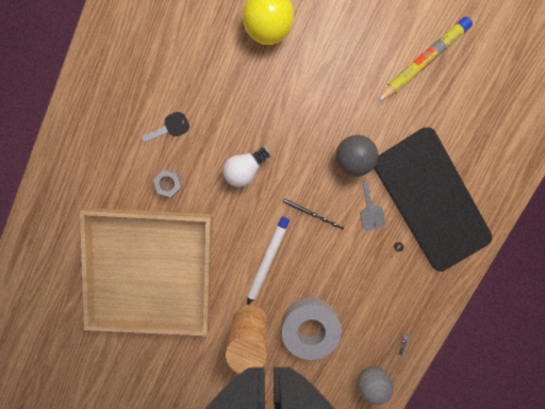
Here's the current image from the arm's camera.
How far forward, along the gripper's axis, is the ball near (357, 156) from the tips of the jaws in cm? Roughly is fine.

roughly 20 cm

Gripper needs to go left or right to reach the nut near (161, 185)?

left

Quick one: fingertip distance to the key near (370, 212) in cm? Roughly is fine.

roughly 27 cm

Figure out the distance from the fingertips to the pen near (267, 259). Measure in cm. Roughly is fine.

roughly 23 cm

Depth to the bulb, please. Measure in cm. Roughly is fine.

roughly 35 cm

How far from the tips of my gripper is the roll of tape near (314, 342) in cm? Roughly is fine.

roughly 27 cm

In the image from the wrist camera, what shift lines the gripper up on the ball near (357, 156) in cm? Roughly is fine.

right by 9 cm, up by 9 cm

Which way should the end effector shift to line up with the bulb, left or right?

left

